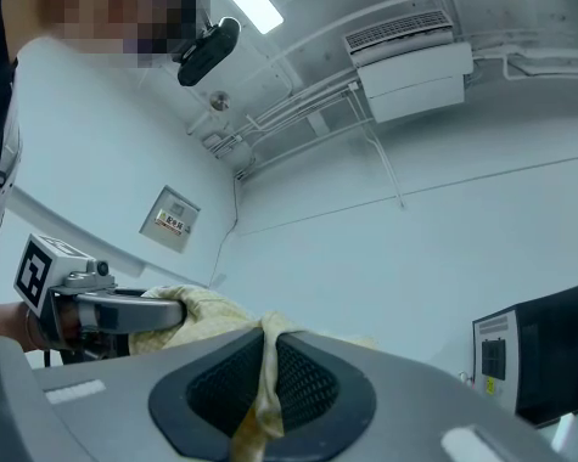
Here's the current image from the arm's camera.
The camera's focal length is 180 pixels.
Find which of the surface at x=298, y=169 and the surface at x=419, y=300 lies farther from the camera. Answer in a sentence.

Seen from the camera, of the surface at x=298, y=169 and the surface at x=419, y=300 the further one is the surface at x=298, y=169.

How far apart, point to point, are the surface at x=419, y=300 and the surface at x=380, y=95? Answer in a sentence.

Between the surface at x=419, y=300 and the surface at x=380, y=95, the distance is 155cm.

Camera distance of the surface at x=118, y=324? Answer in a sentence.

The photo places the surface at x=118, y=324 at a depth of 11cm.

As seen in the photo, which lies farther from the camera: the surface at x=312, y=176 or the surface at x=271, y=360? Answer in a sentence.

Out of the surface at x=312, y=176 and the surface at x=271, y=360, the one further from the camera is the surface at x=312, y=176.

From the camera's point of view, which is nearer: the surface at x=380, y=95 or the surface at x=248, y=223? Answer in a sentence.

Of the surface at x=380, y=95 and the surface at x=248, y=223, the camera is closer to the surface at x=380, y=95.

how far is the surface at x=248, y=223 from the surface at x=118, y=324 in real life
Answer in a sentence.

The estimated distance from the surface at x=248, y=223 to the surface at x=118, y=324 is 200cm.

